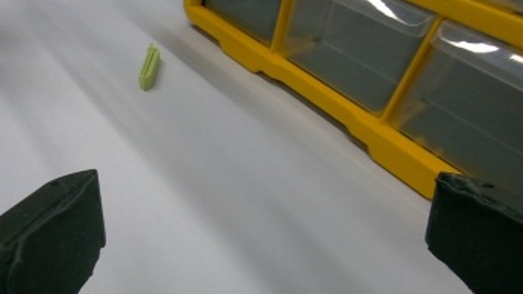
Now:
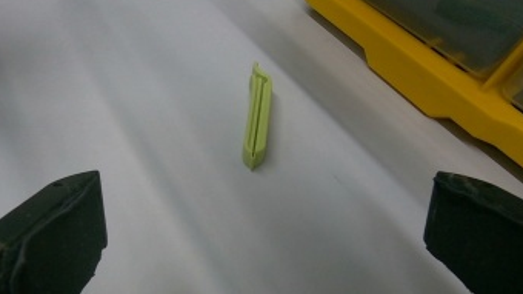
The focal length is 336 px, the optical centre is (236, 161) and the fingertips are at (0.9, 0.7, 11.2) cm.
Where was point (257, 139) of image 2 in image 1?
[147, 71]
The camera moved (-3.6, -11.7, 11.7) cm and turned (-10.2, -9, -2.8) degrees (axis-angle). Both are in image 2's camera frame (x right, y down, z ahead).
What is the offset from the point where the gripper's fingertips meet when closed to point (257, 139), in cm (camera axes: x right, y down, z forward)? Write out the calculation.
Match in image 1: (147, 71)
Lens distortion: small
Without the rotation = (147, 71) rotated by (10.2, 9, 2.8) degrees = (204, 3)
Parallax in y = 3 - 139 = -136 px
Pixels from centre = 3 - 161 = -158 px
Depth = (focal length * move down - pixels from centre * move ahead) / parallax = (336 * (-11.7) - (-158) * 11.7) / (-136) = (-3931.2 - (-1848.6)) / (-136) = -2082.6 / (-136) = 15.3 cm
Right of the camera = (x - centre x) * depth / focal length = (257 - 236) * 15.3 / 336 = 1.0 cm
Down from the camera = (y - centre y) * depth / focal length = (139 - 161) * 15.3 / 336 = -1.0 cm
From the fingertips = (right, down, depth) - fingertips = (1.0, -1.0, 15.3) - (0.9, 0.7, 11.2) = (0.1, -1.7, 4.1) cm
Between the fingers? no
